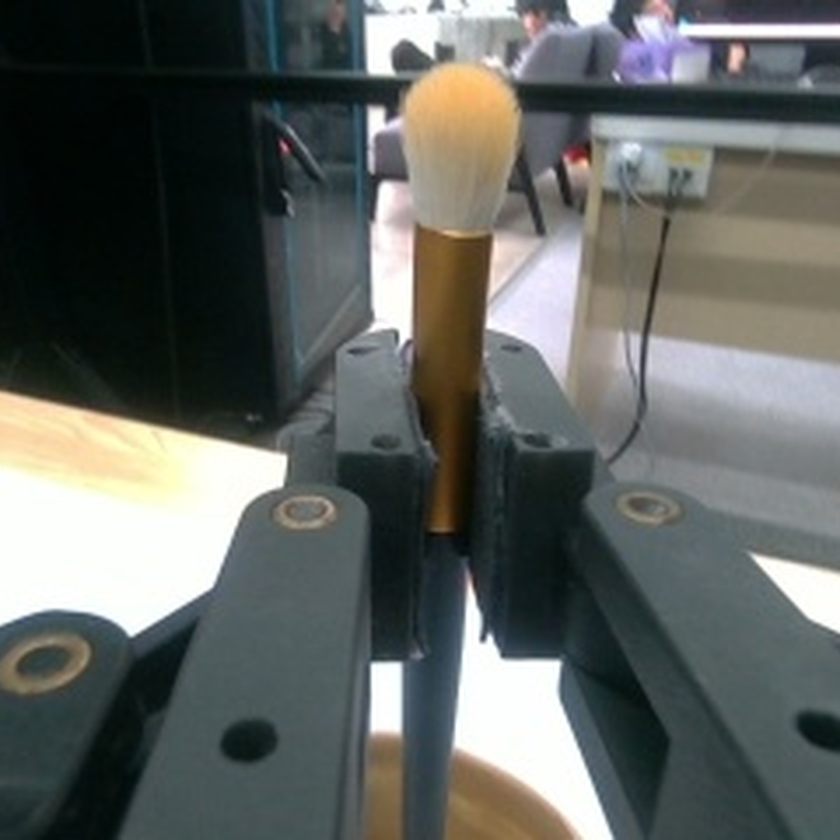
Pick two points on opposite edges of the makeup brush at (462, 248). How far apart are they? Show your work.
Actual span ~ 5.8 cm
Endpoints: (462, 64), (462, 526)
Span in pixels = 526 - 64 = 462 px
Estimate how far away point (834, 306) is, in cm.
128.0
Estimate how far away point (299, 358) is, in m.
1.731
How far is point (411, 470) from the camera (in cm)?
8.5
